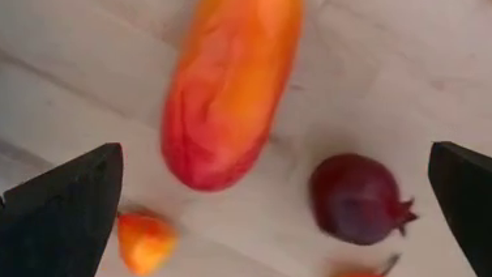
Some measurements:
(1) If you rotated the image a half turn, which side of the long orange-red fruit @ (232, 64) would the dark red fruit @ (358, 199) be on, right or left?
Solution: left
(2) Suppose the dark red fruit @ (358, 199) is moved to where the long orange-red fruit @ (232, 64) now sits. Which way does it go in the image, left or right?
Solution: left
